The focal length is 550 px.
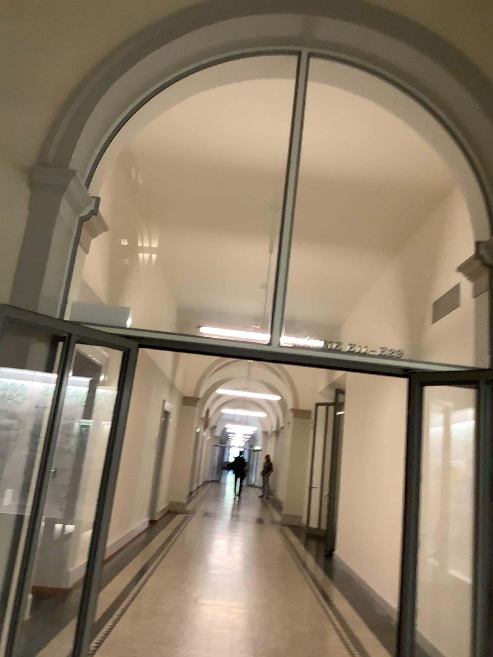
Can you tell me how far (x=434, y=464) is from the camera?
4.45 m

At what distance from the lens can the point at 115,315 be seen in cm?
340

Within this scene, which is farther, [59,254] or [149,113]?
[149,113]

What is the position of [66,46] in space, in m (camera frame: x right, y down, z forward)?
(-1.12, -1.74, 3.41)

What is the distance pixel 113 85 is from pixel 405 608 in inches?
135

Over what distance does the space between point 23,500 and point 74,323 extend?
1.03m

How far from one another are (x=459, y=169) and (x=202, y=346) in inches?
85.2

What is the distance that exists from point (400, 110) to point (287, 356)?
2012 mm

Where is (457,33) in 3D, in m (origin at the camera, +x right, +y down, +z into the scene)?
(1.34, -1.87, 3.51)

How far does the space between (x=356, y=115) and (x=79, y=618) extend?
4187 mm

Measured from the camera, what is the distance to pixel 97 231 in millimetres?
3740

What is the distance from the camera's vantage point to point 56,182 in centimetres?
314

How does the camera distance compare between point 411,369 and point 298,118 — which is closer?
point 411,369

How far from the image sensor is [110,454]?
2.93m

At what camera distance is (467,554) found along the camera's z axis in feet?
12.3

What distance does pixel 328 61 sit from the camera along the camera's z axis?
12.5 feet

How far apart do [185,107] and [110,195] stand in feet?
3.12

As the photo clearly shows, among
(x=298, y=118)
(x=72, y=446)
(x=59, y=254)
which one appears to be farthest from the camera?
(x=298, y=118)

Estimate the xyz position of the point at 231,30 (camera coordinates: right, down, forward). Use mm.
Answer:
(-105, -1880, 3488)

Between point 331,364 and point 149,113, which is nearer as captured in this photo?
point 331,364

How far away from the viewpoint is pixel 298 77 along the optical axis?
3684 mm

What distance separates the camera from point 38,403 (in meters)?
2.99

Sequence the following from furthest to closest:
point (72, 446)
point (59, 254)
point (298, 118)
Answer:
point (298, 118)
point (59, 254)
point (72, 446)
